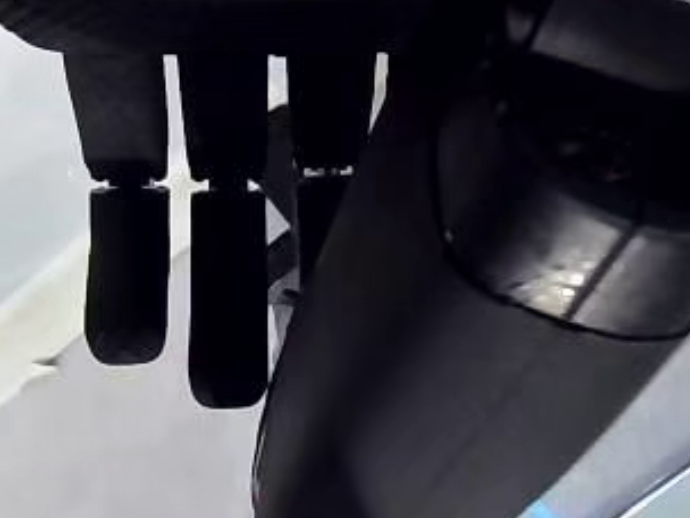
Operator: Could you estimate how far the spot at (119, 198) is from the camera? A rough figure will do. Answer in a sentence.
Robot: The distance from the camera to the spot at (119, 198) is 0.13 m.
Operator: Could you estimate how far the spot at (148, 448) is from the camera? A rough figure will do. Answer in a sentence.
Robot: The distance from the camera to the spot at (148, 448) is 0.51 m.
Operator: Could you estimate how far the spot at (482, 117) is from the camera? A rough figure will do. Answer in a sentence.
Robot: The distance from the camera to the spot at (482, 117) is 0.05 m.
Operator: Could you estimate how far the spot at (46, 28) is from the camera? A rough figure will do. Answer in a sentence.
Robot: The distance from the camera to the spot at (46, 28) is 0.08 m.
Operator: Could you estimate how far the spot at (682, 482) is from the camera? A rough figure will do. Answer in a sentence.
Robot: The distance from the camera to the spot at (682, 482) is 0.42 m.
Operator: Could you estimate how far the spot at (76, 64) is from the camera? A rough figure will do. Answer in a sentence.
Robot: The distance from the camera to the spot at (76, 64) is 0.11 m.
